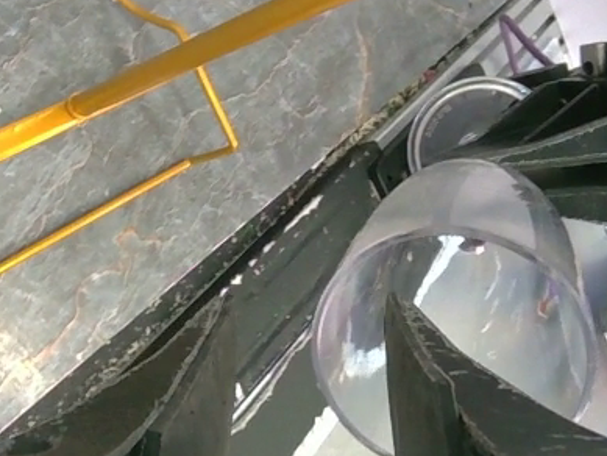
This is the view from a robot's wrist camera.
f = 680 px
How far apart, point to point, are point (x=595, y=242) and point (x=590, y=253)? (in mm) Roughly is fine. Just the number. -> 20
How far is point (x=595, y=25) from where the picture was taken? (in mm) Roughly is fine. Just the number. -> 750
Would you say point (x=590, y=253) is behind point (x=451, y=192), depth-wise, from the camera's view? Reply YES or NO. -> YES
